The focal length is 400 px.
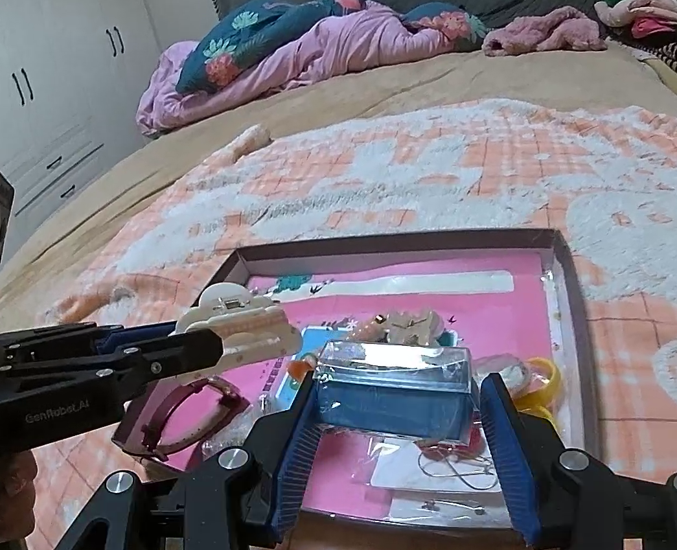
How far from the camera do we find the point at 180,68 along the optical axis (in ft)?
4.902

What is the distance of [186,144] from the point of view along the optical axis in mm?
1195

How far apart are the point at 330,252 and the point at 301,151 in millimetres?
396

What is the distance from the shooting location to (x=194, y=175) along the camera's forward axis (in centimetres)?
77.9

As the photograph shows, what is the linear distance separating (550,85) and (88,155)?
2505 millimetres

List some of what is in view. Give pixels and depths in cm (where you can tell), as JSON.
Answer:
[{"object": "yellow ring", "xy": [539, 377]}, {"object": "dark pink bangle", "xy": [180, 416]}, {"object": "shallow cardboard tray", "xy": [569, 273], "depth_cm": 24.2}, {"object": "small box", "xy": [397, 387], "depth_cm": 9.9}]

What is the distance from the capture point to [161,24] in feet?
7.532

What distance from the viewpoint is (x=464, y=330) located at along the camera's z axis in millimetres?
271

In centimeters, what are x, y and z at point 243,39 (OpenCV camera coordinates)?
(-40.5, -90.9, 132.9)

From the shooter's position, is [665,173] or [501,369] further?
[665,173]

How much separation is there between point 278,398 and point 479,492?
157 millimetres

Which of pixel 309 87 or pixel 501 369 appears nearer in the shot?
pixel 501 369

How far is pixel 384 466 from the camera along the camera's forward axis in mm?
194

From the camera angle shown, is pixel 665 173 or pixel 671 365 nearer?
pixel 671 365

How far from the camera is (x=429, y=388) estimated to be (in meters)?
0.095

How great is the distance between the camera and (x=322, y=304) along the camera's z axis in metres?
0.340

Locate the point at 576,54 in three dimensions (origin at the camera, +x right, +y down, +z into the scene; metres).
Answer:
(0.703, -0.699, 0.928)

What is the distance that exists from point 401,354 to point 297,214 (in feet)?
1.324
